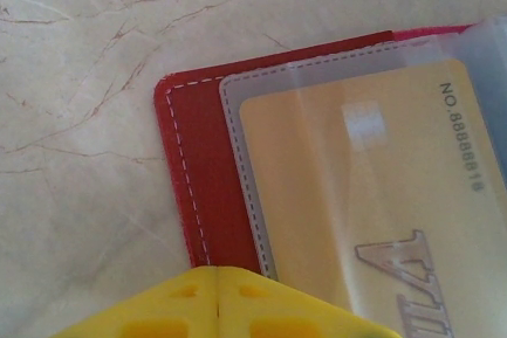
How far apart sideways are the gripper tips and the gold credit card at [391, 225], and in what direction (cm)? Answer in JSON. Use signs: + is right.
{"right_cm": 3.7}
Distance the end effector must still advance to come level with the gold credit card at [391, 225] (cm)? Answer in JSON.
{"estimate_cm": 1.0}
